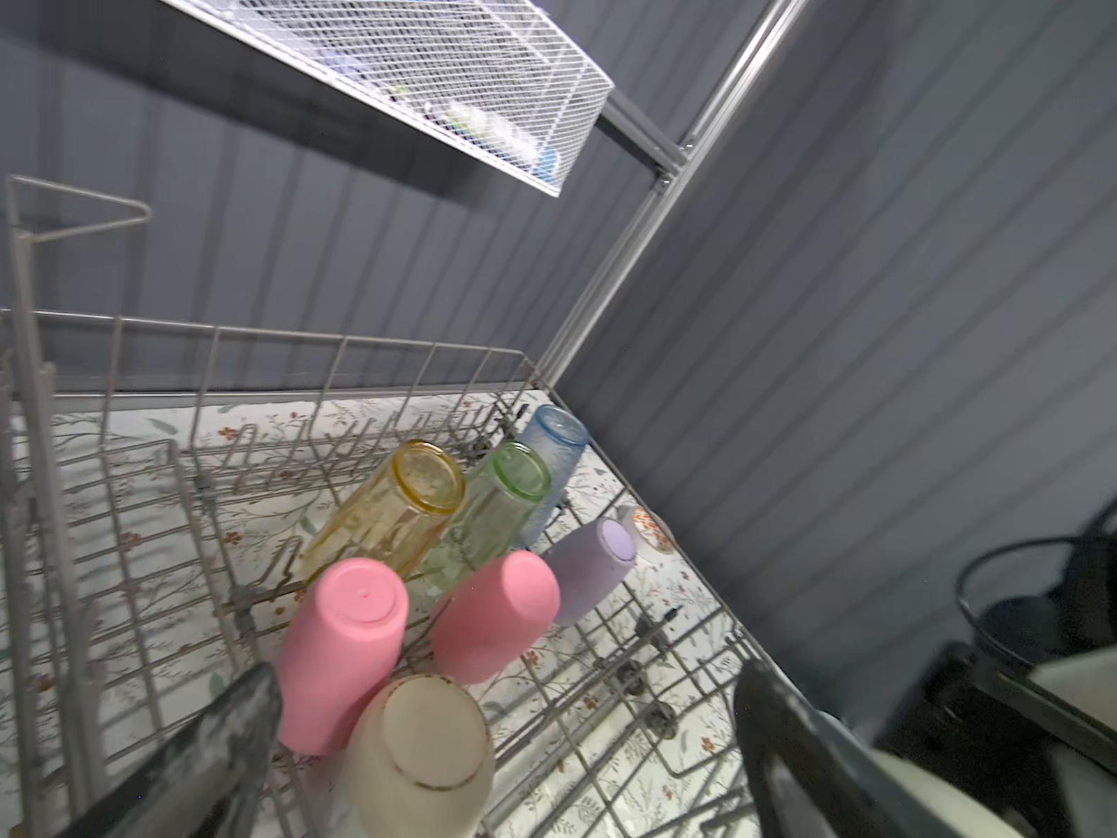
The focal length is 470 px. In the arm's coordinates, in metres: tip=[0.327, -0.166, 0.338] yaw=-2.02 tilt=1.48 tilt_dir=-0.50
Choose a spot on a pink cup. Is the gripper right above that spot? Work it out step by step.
Pink cup: at (345, 635)
Spot straight below the gripper: below the picture
Error right in the picture: about -0.011 m
Error up in the picture: about 0.116 m
Picture right, in the arm's axes = (cos(yaw), sin(yaw)) = (cos(-2.02), sin(-2.02)) = (-0.434, -0.901)
Picture up, in the arm's axes = (-sin(yaw), cos(yaw)) = (0.901, -0.434)
Move = error right * picture right + error up * picture up = -0.011 * (-0.434, -0.901) + 0.116 * (0.901, -0.434) = (0.109, -0.040) m
New position = tip + move = (0.327, -0.166) + (0.109, -0.040) = (0.436, -0.206) m
Distance to move = sqrt(0.109^2 + (-0.040)^2) = 0.116 m
Lined up (within 0.02 m)? 0.116 >= 0.02, so no
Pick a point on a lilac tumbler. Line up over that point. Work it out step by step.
Lilac tumbler: at (591, 560)
Spot straight below the gripper: below the picture
Error right in the picture: about 0.200 m
Error up in the picture: about 0.266 m
Picture right, in the arm's axes = (cos(yaw), sin(yaw)) = (cos(-2.02), sin(-2.02)) = (-0.434, -0.901)
Picture up, in the arm's axes = (-sin(yaw), cos(yaw)) = (0.901, -0.434)
Move = error right * picture right + error up * picture up = 0.200 * (-0.434, -0.901) + 0.266 * (0.901, -0.434) = (0.153, -0.296) m
New position = tip + move = (0.327, -0.166) + (0.153, -0.296) = (0.480, -0.462) m
Distance to move = sqrt(0.153^2 + (-0.296)^2) = 0.333 m
Lined up to begin with (within 0.02 m)? 0.333 >= 0.02, so no
